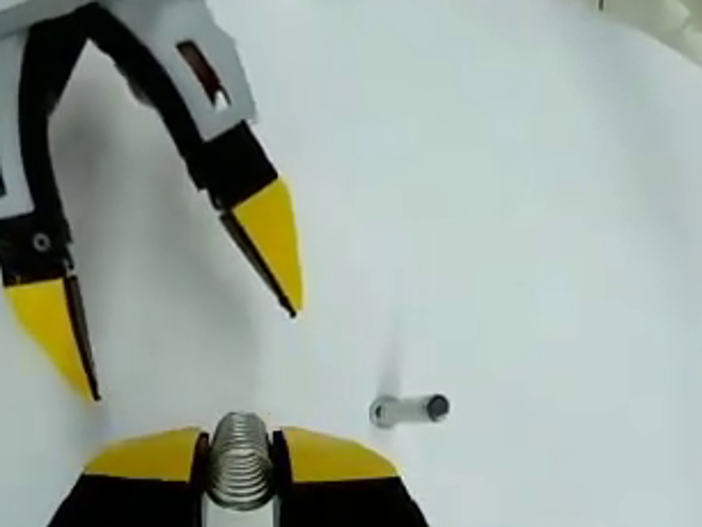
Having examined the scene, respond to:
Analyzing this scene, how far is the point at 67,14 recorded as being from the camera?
12.1cm

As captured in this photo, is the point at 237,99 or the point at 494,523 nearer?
the point at 237,99

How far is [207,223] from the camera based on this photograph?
9.65 inches

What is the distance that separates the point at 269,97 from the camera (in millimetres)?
282

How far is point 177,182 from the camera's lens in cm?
24.8

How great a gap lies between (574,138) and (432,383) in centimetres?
22.6

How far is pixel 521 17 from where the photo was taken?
0.39m

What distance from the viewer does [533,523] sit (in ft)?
0.79

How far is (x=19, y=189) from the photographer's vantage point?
0.398 feet

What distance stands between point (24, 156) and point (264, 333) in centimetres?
14.4

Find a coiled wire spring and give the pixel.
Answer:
(244, 461)

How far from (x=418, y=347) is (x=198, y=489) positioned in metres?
0.18

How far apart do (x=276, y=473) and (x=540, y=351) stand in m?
0.22

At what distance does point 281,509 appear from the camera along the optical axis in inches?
3.19

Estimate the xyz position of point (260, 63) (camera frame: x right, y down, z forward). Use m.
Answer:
(-0.054, -0.129, 0.289)

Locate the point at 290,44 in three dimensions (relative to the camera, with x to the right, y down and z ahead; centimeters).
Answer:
(-3.5, -14.6, 30.1)

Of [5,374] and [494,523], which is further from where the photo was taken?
[494,523]

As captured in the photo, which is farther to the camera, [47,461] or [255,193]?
[47,461]
